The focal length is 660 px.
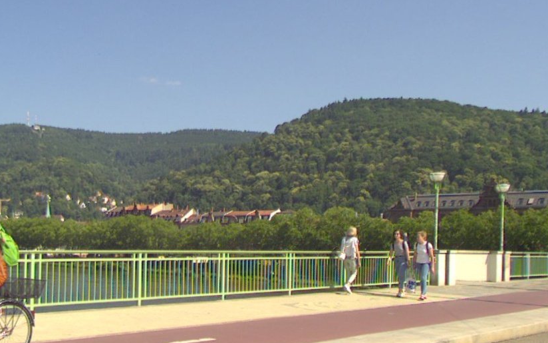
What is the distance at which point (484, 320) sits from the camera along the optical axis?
12.8m

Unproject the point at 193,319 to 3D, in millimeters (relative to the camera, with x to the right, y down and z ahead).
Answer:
(-1291, 2326, 10686)

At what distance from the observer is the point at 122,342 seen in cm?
806

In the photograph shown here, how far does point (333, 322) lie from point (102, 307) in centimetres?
411

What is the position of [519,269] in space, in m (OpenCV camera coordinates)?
(9.16, 3.71, 27.81)

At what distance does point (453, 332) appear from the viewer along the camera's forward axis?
35.8 feet

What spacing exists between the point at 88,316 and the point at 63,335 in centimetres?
197

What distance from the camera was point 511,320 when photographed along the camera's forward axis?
1306cm

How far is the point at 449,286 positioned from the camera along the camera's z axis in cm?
2146

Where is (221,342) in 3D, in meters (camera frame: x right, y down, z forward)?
(-0.68, 2.14, 8.55)

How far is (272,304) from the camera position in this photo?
13.9 m

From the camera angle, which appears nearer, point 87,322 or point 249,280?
point 87,322

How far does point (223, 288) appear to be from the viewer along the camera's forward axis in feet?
46.9

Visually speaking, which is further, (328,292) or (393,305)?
(328,292)

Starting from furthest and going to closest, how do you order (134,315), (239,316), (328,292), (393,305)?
(328,292)
(393,305)
(239,316)
(134,315)

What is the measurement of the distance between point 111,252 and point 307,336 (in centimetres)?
421

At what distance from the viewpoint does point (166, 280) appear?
42.6 feet

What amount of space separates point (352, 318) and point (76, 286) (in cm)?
487

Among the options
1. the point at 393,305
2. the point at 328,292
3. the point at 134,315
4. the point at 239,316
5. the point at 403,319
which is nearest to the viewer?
the point at 134,315

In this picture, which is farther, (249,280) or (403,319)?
(249,280)

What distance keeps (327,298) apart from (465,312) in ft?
9.50

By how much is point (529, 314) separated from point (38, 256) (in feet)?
31.9

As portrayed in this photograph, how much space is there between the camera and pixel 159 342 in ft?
26.9
